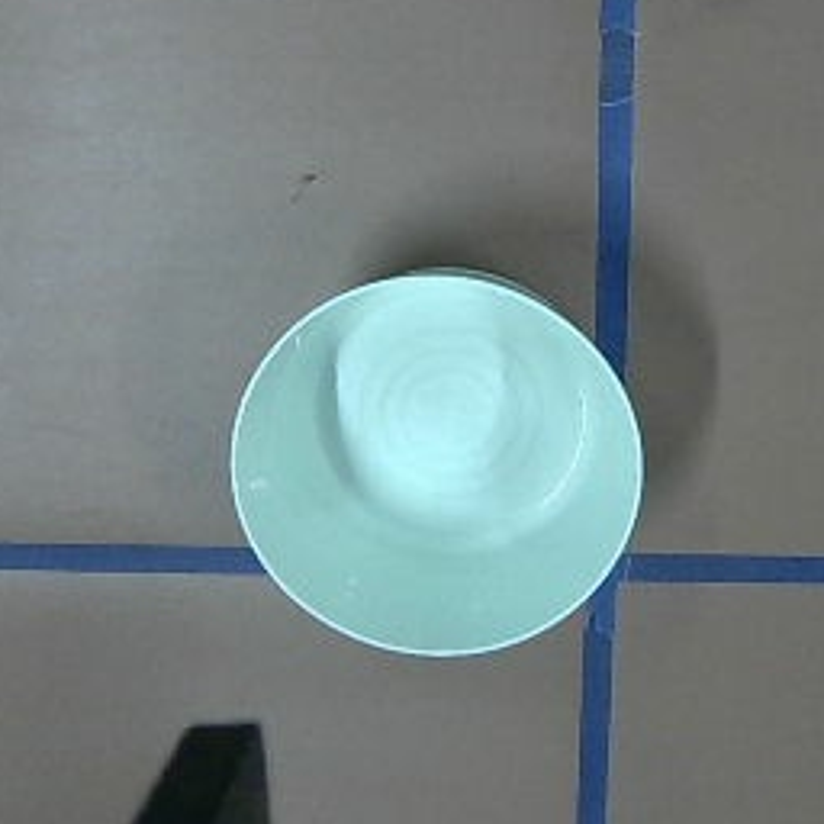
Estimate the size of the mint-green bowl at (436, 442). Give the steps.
Real size ≈ 11.7 cm
Opposite edges: (296, 325), (578, 607)
Size in the image = √((578 - 296)² + (607 - 325)²) = 399 px
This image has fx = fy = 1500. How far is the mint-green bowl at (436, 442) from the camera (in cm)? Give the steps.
Depth = focal length · real size / size in the image = 1500 · 11.7 / 399 = 44.0 cm
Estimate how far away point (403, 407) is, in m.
0.469
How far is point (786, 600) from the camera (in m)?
0.488
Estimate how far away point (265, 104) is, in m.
0.446
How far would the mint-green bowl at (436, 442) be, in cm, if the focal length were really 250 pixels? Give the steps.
Depth = focal length · real size / size in the image = 250 · 11.7 / 399 = 7.3 cm
